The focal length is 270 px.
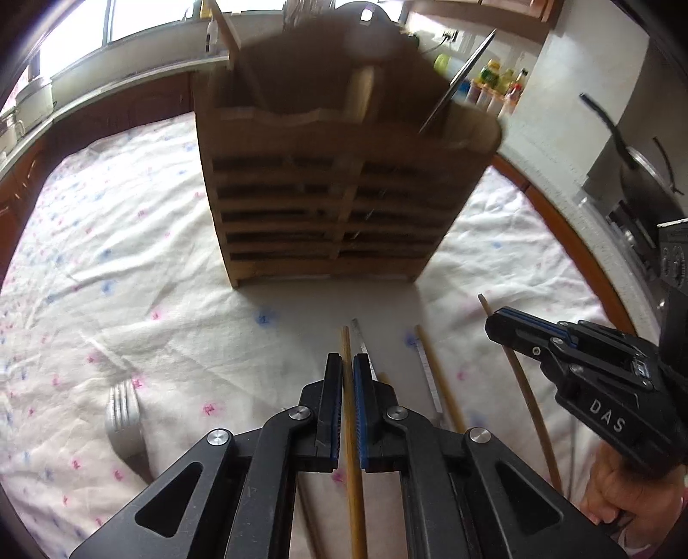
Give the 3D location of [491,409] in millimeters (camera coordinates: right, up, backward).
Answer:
(101, -81, -155)

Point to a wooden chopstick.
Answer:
[353, 452]

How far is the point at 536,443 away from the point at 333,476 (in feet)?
0.514

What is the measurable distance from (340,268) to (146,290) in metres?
0.142

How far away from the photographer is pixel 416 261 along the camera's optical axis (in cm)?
18.5

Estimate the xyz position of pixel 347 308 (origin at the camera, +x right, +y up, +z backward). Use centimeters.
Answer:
(-0.1, -0.9, -17.7)

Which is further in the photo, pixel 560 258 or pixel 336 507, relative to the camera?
pixel 560 258

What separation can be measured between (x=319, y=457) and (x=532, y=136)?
3.158ft

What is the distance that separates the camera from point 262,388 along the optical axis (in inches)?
5.37

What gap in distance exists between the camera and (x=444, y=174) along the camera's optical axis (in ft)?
0.404

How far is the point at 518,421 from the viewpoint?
15.1cm

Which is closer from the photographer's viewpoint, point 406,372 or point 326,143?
point 326,143

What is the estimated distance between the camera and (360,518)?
0.103 m

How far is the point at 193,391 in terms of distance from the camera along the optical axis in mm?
125

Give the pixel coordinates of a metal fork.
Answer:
(123, 417)

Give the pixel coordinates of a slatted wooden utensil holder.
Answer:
[340, 189]

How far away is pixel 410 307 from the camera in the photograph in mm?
189

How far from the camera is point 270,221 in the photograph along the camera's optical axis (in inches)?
5.15

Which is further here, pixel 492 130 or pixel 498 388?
pixel 498 388

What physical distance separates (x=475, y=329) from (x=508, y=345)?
5.3cm

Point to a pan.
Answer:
(637, 172)
